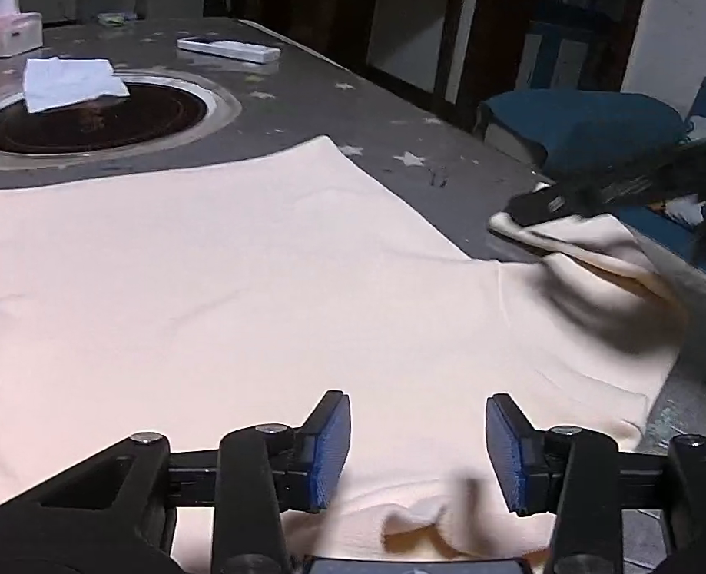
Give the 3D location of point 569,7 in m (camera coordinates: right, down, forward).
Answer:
(1.244, -1.654, 2.900)

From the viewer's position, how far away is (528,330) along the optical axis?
26.1 centimetres

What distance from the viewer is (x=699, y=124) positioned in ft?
4.539

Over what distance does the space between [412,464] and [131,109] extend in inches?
18.38

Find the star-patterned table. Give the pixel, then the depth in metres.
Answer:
(415, 142), 0.492 metres

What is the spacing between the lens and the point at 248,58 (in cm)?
69.9

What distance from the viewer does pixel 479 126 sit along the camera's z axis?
1.351 metres

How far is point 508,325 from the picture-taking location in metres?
0.262

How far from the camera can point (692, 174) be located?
7.82 inches

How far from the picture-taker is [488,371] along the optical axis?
0.234 meters

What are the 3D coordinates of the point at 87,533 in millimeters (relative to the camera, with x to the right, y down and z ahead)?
(-36, 32, 64)

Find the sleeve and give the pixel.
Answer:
(592, 250)

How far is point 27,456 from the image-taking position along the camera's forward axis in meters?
0.167

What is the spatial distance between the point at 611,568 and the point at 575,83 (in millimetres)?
3638

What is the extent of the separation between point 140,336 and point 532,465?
0.595 feet

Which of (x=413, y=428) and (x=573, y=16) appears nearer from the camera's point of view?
(x=413, y=428)

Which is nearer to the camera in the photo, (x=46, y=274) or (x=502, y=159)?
(x=46, y=274)

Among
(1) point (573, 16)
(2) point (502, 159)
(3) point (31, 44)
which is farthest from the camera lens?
(1) point (573, 16)

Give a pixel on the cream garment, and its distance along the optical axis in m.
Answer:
[200,296], 0.261 m

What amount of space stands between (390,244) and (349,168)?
0.307 feet
